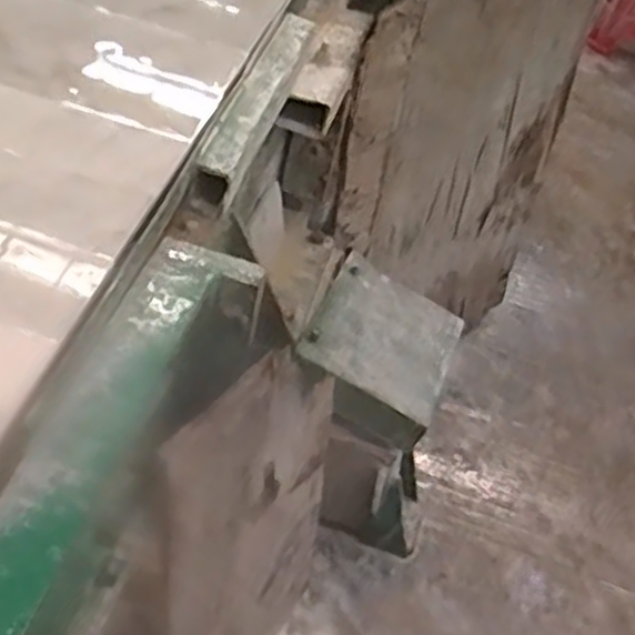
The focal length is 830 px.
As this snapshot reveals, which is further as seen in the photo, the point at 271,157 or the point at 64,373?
the point at 271,157

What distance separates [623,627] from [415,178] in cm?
81.3

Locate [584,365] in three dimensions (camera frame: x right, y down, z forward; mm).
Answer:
(565, 103, 1775)

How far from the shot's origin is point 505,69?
1366mm

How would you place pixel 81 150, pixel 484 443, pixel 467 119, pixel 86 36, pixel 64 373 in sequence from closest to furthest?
1. pixel 64 373
2. pixel 81 150
3. pixel 86 36
4. pixel 467 119
5. pixel 484 443

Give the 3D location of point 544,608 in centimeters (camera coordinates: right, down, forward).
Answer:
(37.4, 48.1, 135.7)

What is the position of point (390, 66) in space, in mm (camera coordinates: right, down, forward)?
(103, -359, 1211)

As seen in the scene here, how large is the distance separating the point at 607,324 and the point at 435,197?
0.661 metres

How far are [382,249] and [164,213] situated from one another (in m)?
0.748

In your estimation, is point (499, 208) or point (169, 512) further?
point (499, 208)

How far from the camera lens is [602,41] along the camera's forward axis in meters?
2.642

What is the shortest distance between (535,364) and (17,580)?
1.391m

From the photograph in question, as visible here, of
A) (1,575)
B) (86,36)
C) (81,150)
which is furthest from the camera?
(86,36)

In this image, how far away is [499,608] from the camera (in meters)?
1.345

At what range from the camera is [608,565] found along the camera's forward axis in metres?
1.431

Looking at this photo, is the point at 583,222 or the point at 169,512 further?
the point at 583,222

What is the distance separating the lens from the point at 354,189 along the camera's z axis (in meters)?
1.327

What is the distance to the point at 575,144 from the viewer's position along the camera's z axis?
7.928 ft

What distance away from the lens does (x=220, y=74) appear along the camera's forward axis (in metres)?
0.917

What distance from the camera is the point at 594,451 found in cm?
161.2

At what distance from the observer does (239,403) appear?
32.28 inches

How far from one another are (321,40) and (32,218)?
52.8cm

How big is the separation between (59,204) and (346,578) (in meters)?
0.850
